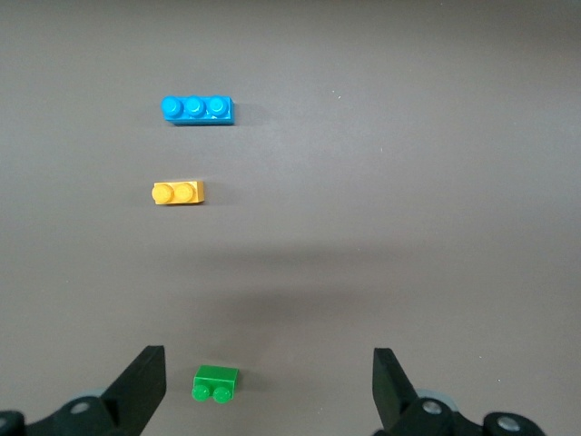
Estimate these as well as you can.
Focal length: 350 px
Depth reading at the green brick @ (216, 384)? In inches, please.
About 21.0 inches.
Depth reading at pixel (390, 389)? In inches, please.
About 4.9 inches.
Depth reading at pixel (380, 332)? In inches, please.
About 22.5 inches.
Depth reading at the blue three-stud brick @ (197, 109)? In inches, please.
About 19.0 inches.
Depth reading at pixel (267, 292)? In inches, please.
About 22.1 inches.
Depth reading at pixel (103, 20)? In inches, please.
About 20.3 inches.
